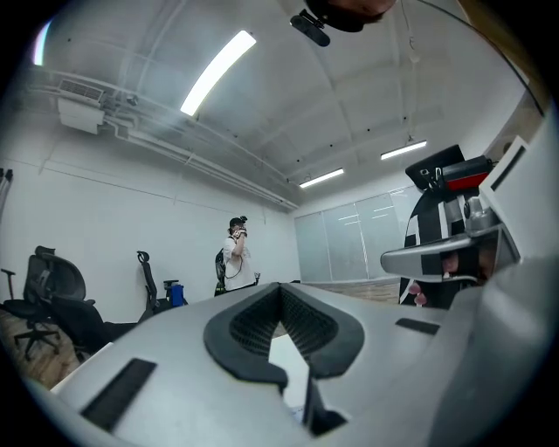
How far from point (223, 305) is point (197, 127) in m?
2.932

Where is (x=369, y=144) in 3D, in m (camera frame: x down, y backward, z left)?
(-2.403, -3.224, -2.761)

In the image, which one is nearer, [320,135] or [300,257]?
[320,135]

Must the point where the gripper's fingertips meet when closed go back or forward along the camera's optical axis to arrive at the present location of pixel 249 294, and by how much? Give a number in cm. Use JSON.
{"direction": "back", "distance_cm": 2.6}

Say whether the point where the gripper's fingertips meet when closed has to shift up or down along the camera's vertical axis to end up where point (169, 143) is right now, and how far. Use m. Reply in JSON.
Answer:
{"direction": "up", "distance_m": 1.285}

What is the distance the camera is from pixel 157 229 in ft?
5.637

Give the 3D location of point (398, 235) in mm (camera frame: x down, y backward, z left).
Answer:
(352, -2907, -3325)

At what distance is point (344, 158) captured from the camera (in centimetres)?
387.1

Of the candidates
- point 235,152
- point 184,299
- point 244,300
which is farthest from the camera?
point 235,152

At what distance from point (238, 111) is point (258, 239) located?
3.105m

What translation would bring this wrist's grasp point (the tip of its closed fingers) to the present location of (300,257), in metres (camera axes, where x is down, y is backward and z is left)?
(1.212, -4.585, -0.764)

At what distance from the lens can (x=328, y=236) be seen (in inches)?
165.90

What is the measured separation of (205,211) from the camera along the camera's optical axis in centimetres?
252.7

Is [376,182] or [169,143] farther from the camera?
[376,182]

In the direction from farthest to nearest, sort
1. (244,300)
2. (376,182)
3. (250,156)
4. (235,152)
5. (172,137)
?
(376,182) > (250,156) > (235,152) > (172,137) > (244,300)

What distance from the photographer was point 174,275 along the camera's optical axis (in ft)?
5.813

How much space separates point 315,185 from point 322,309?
5359 mm

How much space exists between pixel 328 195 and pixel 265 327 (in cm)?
497.0

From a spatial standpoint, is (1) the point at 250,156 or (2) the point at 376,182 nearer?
(1) the point at 250,156

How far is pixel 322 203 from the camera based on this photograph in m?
4.659

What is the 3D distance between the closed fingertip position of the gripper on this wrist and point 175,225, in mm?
2625

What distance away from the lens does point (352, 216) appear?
3.882m

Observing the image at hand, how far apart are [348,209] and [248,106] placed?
394.6 cm

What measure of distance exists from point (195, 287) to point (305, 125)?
4.180m

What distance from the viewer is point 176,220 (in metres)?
2.021

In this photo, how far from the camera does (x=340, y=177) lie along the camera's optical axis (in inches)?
176.89

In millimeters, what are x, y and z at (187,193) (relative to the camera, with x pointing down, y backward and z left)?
(-577, -2257, 1799)
